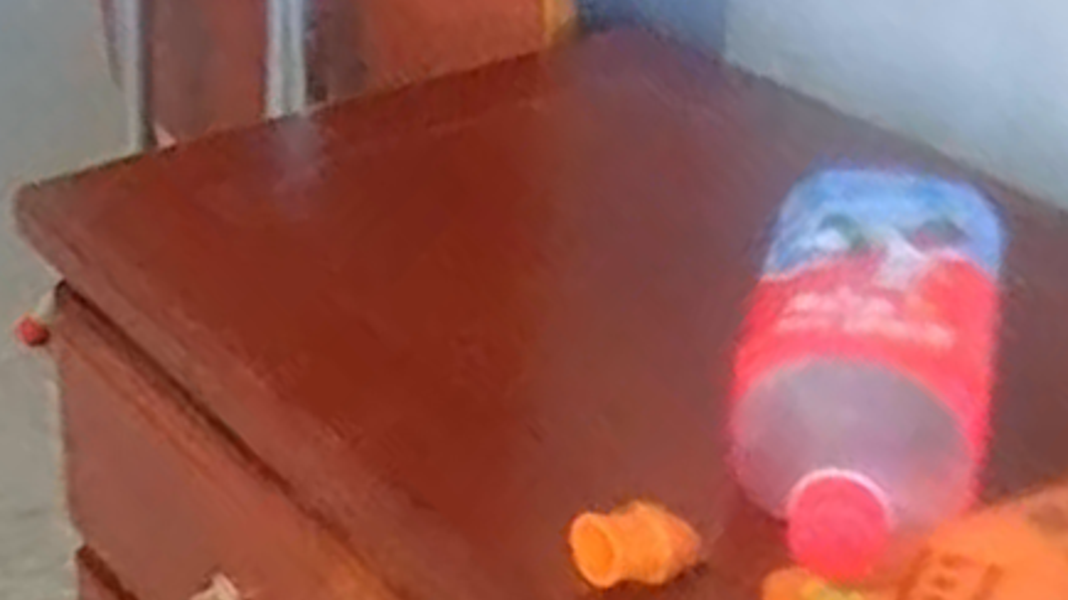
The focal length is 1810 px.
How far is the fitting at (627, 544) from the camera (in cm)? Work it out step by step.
Edges: (570, 560), (697, 531)
Physical size ≈ 4.5 cm
Apparent size = sqrt((697 - 570)^2 + (560 - 531)^2) = 130 px
Distance = focal length * physical size / apparent size = 1810 * 4.5 / 130 = 62.7 cm
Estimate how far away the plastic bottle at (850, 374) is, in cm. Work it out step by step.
Edges: (882, 166), (834, 581)
Physical size ≈ 16.0 cm
Apparent size = sqrt((882 - 834)^2 + (581 - 166)^2) = 418 px
Distance = focal length * physical size / apparent size = 1810 * 16.0 / 418 = 69.3 cm
